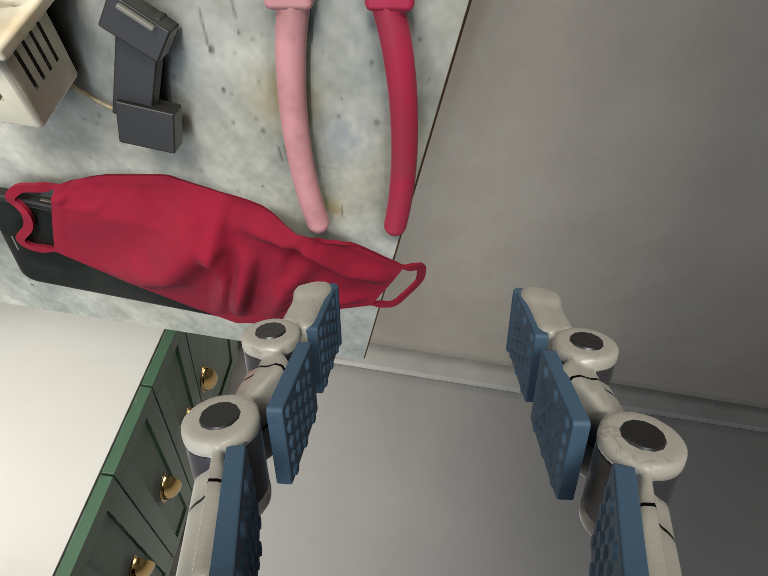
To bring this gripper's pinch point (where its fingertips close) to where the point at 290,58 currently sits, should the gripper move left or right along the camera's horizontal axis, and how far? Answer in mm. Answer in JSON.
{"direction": "left", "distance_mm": 48}

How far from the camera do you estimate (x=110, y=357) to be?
80.0 cm

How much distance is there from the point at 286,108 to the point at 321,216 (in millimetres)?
62

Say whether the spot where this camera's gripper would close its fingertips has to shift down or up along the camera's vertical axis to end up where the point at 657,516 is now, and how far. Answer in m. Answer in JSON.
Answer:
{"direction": "down", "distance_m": 0.019}

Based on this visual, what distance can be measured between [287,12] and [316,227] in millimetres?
106

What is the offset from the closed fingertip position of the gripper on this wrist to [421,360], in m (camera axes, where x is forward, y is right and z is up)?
(1.534, 0.120, -0.238)

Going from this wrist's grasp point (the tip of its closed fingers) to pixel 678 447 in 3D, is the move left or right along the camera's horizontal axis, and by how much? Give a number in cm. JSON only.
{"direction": "right", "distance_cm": 4.1}

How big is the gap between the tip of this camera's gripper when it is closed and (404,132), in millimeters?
110

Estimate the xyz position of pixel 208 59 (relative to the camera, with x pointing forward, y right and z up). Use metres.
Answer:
(0.203, -0.075, 0.097)

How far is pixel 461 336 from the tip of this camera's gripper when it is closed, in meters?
1.501

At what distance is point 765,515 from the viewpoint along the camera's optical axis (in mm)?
1557

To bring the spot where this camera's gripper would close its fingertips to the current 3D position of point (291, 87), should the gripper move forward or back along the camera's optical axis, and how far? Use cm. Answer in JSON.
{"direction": "forward", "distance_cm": 5.8}

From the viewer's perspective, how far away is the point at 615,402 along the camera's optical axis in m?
0.107

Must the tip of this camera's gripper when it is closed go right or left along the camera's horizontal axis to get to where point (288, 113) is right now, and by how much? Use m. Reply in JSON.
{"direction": "left", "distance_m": 0.053}

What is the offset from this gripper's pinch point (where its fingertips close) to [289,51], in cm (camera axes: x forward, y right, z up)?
(4.7, -4.8, 10.8)

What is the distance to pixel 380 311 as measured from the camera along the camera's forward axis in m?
1.538

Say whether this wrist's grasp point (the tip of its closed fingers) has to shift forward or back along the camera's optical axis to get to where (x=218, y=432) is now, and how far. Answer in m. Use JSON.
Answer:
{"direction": "back", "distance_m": 0.048}

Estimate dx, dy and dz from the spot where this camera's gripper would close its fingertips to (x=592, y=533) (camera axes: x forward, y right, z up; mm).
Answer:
(-43, 30, -33)

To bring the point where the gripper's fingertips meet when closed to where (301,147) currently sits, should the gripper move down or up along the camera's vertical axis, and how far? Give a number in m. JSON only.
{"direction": "up", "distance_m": 0.081}
